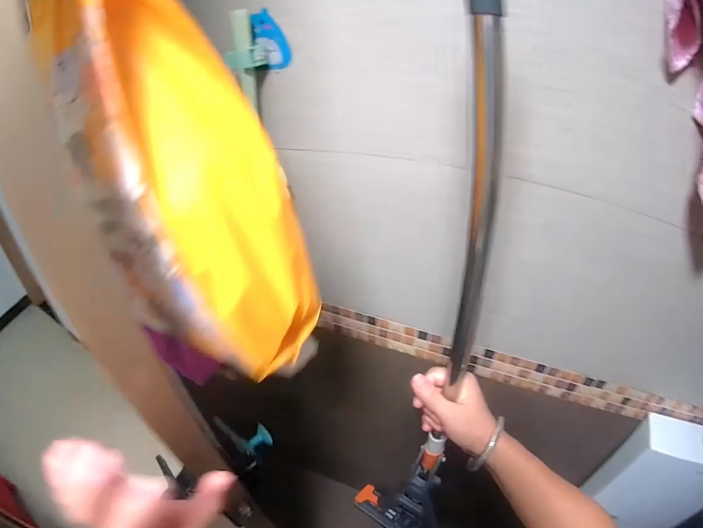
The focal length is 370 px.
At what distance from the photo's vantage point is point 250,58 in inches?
17.16

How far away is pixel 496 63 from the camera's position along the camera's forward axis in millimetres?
195

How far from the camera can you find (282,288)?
248mm

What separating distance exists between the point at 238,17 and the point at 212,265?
406 mm

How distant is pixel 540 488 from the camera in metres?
0.291

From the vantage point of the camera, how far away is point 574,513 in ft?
0.881

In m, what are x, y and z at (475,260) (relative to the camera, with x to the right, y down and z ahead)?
(0.097, -0.004, 0.278)

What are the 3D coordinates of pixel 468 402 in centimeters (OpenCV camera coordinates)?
(12.9, 14.3, 36.2)

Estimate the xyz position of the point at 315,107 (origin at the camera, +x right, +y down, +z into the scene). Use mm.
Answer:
(-47, -230, 508)

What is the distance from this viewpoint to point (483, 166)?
0.766 feet

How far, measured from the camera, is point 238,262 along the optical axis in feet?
0.698

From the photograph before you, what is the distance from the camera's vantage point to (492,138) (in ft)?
0.729

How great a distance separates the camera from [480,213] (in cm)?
25.5
